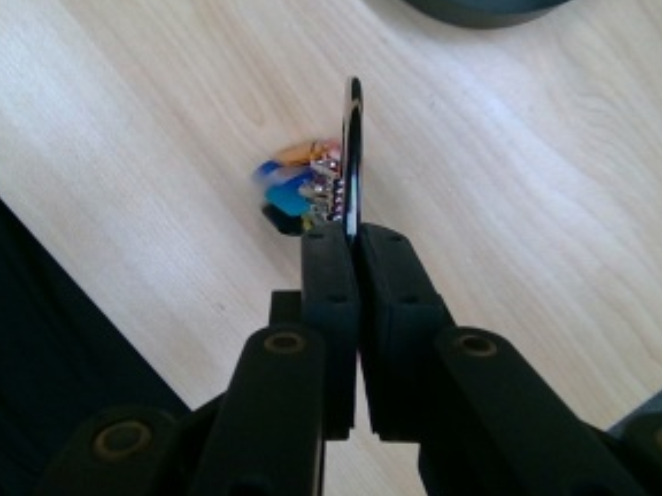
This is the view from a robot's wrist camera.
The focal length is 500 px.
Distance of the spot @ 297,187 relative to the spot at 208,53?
About 3.3 inches
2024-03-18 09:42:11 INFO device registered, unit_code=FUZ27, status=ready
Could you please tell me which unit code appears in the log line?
The unit code in the log line is FUZ27.
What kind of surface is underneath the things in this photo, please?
They are above a pale surface with a wood-grain pattern.
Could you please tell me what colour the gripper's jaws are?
Black
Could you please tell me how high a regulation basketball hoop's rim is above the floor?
10 feet (about 3.05 metres)
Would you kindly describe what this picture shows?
A robotic gripper is holding a thin, shiny metal object, with a cluster of small, colourful items beside it over a light wood-grain surface.
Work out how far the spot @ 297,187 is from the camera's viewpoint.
About 10.2 inches
